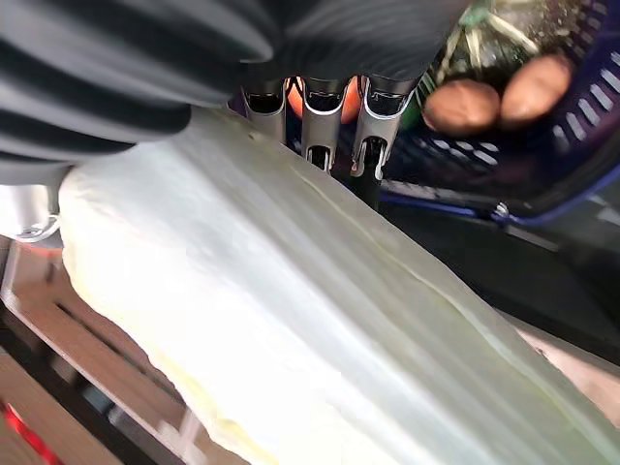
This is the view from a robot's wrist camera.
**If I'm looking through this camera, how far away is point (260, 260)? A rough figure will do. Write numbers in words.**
Eight centimetres.

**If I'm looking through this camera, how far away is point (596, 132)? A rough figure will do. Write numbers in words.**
Thirty-two centimetres.

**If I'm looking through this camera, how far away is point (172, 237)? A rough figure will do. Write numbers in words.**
Seven centimetres.

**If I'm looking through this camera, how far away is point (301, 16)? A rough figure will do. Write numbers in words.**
Six centimetres.

